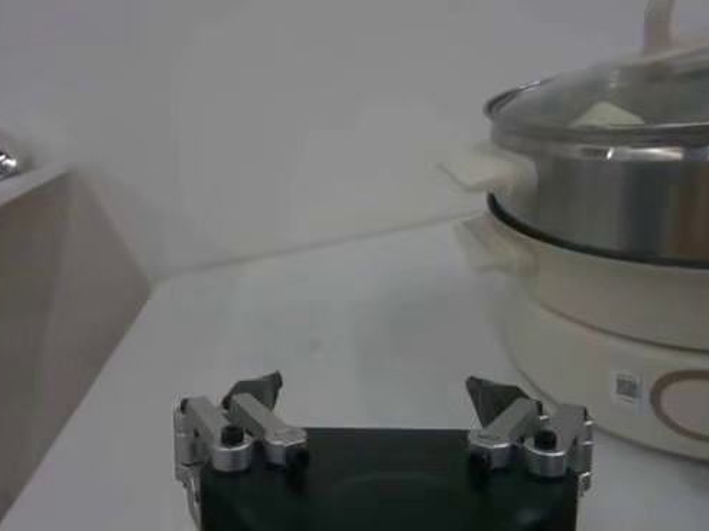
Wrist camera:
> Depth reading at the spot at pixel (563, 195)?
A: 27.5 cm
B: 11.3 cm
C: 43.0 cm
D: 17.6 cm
A
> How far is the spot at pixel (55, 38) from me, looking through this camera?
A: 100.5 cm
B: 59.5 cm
B
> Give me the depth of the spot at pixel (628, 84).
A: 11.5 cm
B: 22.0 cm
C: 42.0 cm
C
